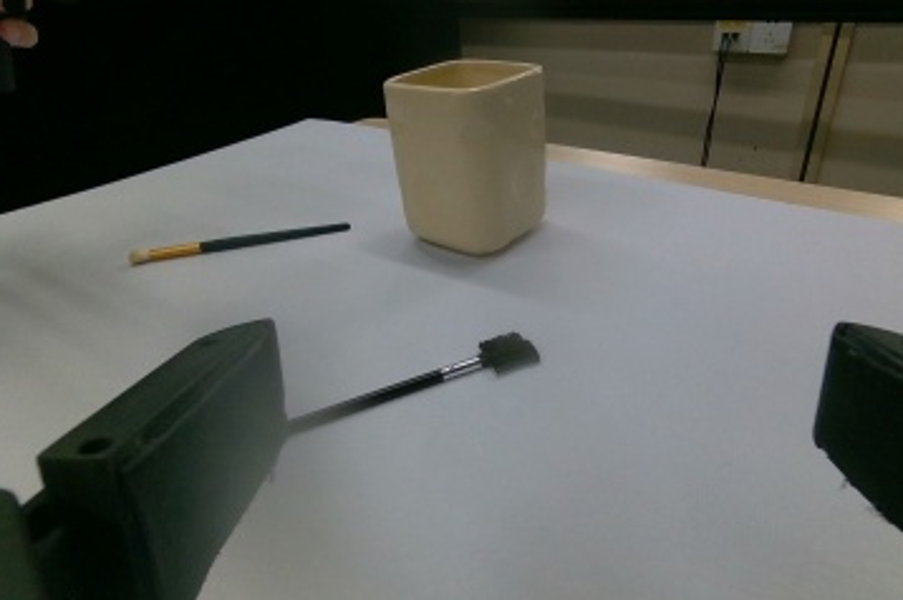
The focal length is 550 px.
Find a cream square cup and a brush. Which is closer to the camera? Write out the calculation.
Cream square cup: pixel (465, 107), depth ≈ 31.1 cm
Brush: pixel (508, 351), depth ≈ 28.2 cm
Comparison: 28.2 < 31.1
Closer to the camera: brush
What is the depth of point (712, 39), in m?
1.344
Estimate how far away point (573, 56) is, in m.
1.557
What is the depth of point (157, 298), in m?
0.354
